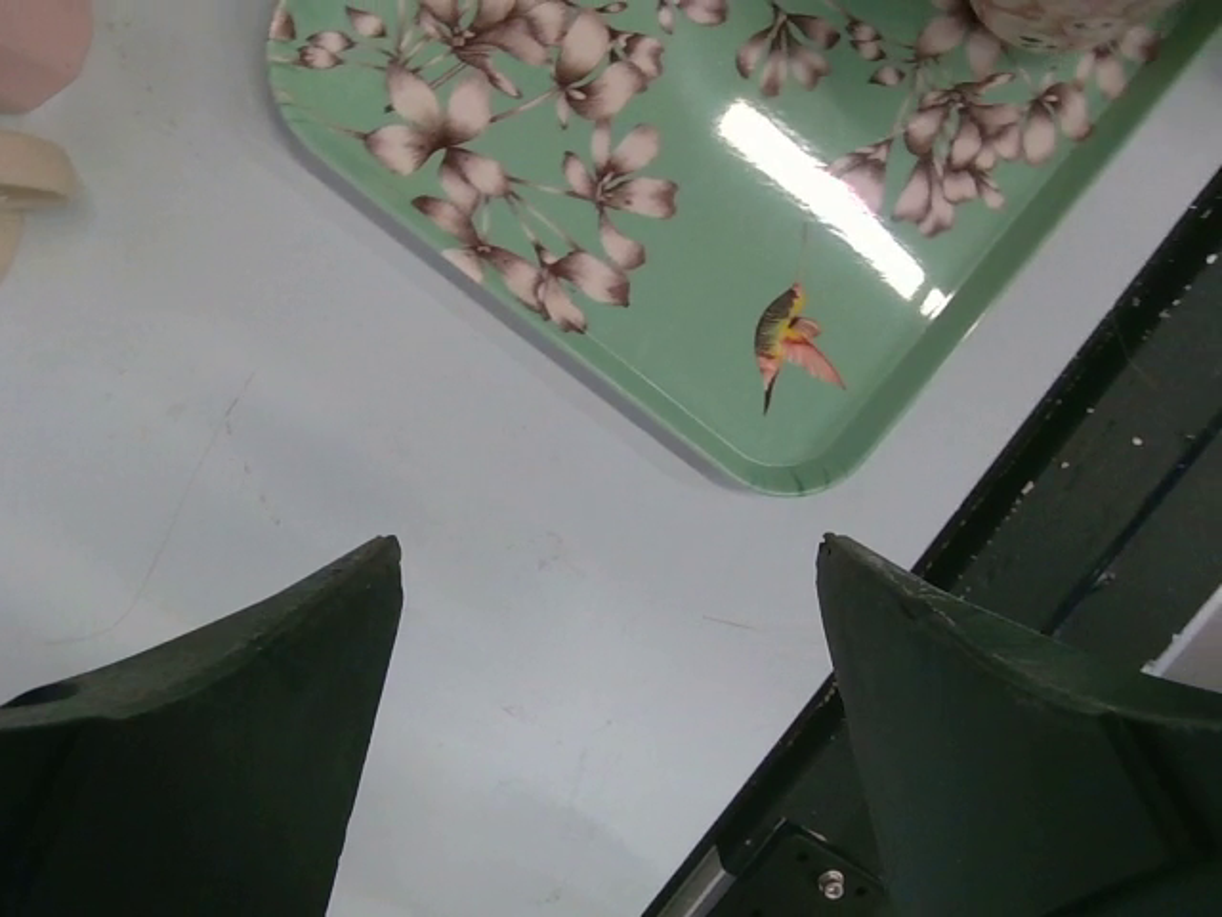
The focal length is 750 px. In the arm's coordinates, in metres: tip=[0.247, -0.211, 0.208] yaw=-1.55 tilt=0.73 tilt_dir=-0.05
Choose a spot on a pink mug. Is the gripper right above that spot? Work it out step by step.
Pink mug: at (44, 33)
Spot straight below the gripper: (587, 435)
Offset right in the picture ≈ -0.207 m
Offset up in the picture ≈ 0.160 m
Picture right, in the arm's axes = (cos(yaw), sin(yaw)) = (cos(-1.55), sin(-1.55)) = (0.021, -1.000)
Picture up, in the arm's axes = (-sin(yaw), cos(yaw)) = (1.000, 0.021)
Move = offset right · picture right + offset up · picture up = -0.207 · (0.021, -1.000) + 0.160 · (1.000, 0.021) = (0.156, 0.210) m
Goal = tip + move = (0.247, -0.211) + (0.156, 0.210) = (0.403, -0.001) m
Distance to move = √(0.156² + 0.210²) = 0.262 m
Lined up (within 0.02 m)? 0.262 ≥ 0.02, so no
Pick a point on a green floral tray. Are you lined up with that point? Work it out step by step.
Green floral tray: at (757, 205)
Spot straight below the gripper: (587, 435)
Offset right in the picture ≈ 0.076 m
Offset up in the picture ≈ 0.101 m
Picture right, in the arm's axes = (cos(yaw), sin(yaw)) = (cos(-1.55), sin(-1.55)) = (0.021, -1.000)
Picture up, in the arm's axes = (-sin(yaw), cos(yaw)) = (1.000, 0.021)
Move = offset right · picture right + offset up · picture up = 0.076 · (0.021, -1.000) + 0.101 · (1.000, 0.021) = (0.103, -0.074) m
Goal = tip + move = (0.247, -0.211) + (0.103, -0.074) = (0.350, -0.285) m
Distance to move = √(0.103² + (-0.074)²) = 0.127 m
Lined up (within 0.02 m)? 0.127 ≥ 0.02, so no
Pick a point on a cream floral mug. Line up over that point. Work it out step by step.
Cream floral mug: at (1028, 33)
Spot straight below the gripper: (587, 435)
Offset right in the picture ≈ 0.190 m
Offset up in the picture ≈ 0.171 m
Picture right, in the arm's axes = (cos(yaw), sin(yaw)) = (cos(-1.55), sin(-1.55)) = (0.021, -1.000)
Picture up, in the arm's axes = (-sin(yaw), cos(yaw)) = (1.000, 0.021)
Move = offset right · picture right + offset up · picture up = 0.190 · (0.021, -1.000) + 0.171 · (1.000, 0.021) = (0.175, -0.186) m
Goal = tip + move = (0.247, -0.211) + (0.175, -0.186) = (0.422, -0.397) m
Distance to move = √(0.175² + (-0.186)²) = 0.255 m
Lined up before moving (within 0.02 m)? 0.255 ≥ 0.02, so no
